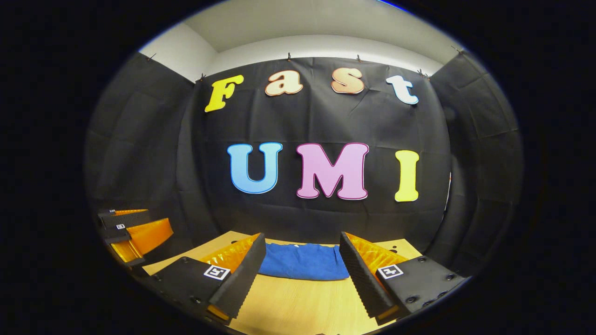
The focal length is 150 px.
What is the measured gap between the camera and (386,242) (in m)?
0.670

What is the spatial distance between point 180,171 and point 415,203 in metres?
1.444

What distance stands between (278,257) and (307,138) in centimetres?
70.1

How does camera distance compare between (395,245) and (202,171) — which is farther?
(202,171)

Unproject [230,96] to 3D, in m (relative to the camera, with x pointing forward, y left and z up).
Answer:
(0.840, 0.480, 0.588)

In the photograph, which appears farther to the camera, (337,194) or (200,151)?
(200,151)

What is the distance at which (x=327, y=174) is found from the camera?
72.5 centimetres

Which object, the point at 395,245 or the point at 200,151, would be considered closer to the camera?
the point at 395,245

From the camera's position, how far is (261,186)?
2.570 ft

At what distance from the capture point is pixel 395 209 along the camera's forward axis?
65.3 cm

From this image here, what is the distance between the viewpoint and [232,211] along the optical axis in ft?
2.744

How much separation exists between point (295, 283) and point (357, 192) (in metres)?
0.547

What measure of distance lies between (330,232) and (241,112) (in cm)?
95.9

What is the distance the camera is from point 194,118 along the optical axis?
84.4 centimetres

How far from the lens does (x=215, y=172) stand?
0.831 meters

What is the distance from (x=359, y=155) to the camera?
0.703 metres

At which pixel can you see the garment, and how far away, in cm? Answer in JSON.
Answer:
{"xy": [303, 262], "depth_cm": 57.5}

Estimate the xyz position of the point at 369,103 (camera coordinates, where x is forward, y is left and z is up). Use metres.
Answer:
(0.729, -0.409, 0.447)
